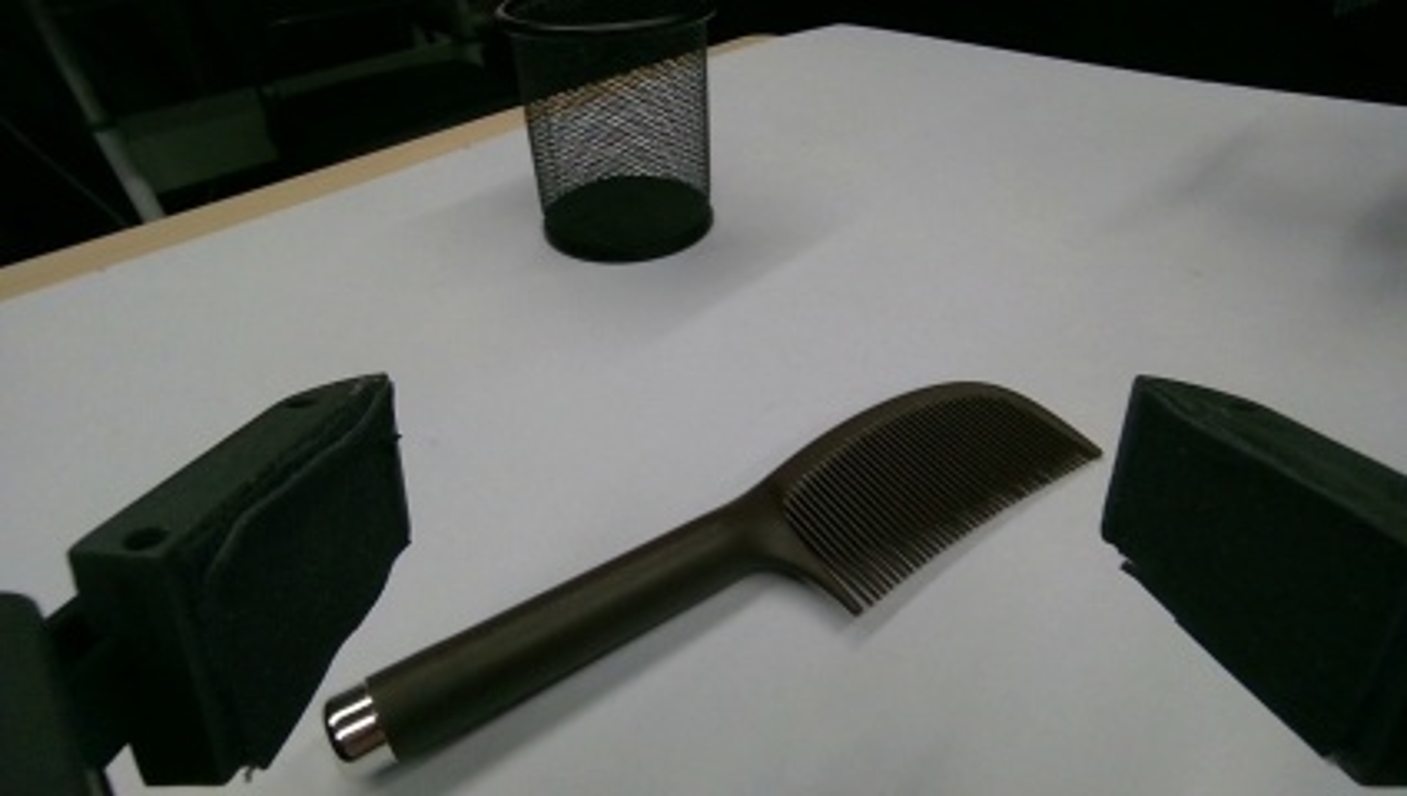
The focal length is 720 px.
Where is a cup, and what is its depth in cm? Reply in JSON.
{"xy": [608, 54], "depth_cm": 26.7}
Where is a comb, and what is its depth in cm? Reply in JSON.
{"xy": [907, 475], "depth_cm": 20.6}
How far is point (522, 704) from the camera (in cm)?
16.1
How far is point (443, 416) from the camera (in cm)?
24.2
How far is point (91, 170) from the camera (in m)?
1.347
